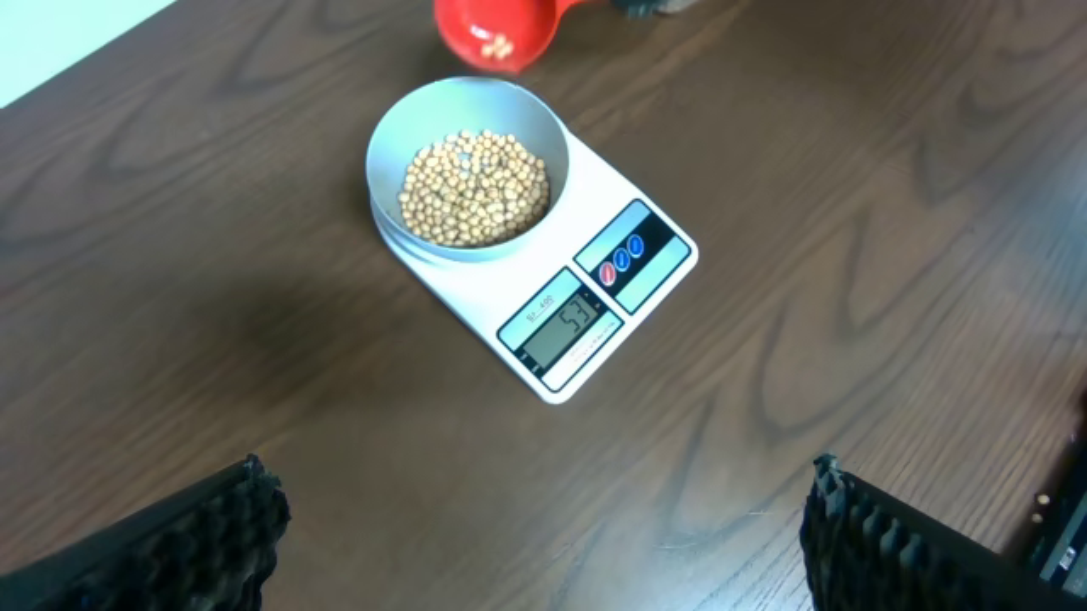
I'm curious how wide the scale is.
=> ~20.8 centimeters.
